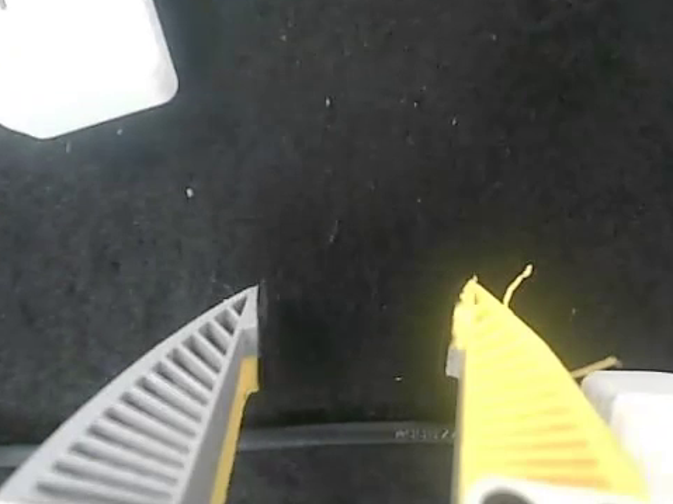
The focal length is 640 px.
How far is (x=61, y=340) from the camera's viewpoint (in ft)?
0.420

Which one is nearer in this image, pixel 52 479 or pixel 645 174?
pixel 52 479

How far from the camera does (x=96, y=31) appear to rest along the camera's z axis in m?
0.101

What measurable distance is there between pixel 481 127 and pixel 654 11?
44 mm

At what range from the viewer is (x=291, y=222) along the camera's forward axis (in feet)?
0.426

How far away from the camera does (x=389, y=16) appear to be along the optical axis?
0.417ft

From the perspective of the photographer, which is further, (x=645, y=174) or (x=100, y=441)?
(x=645, y=174)

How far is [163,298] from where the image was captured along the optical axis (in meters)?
0.129

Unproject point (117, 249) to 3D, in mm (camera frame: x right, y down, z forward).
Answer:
(-44, -1, 127)

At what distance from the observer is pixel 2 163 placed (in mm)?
123

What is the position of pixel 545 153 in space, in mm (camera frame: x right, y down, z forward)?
(44, -21, 134)

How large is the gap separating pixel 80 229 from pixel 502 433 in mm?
86

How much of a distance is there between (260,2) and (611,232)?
0.088m

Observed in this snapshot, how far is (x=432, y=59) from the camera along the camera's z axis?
12.9 cm

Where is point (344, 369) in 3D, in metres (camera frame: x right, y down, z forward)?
(0.002, 0.025, 0.135)

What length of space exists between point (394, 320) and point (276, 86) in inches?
2.13

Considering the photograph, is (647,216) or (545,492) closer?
(545,492)

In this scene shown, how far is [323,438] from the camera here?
0.448ft

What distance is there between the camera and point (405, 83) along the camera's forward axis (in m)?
0.129

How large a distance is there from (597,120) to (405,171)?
0.139 ft
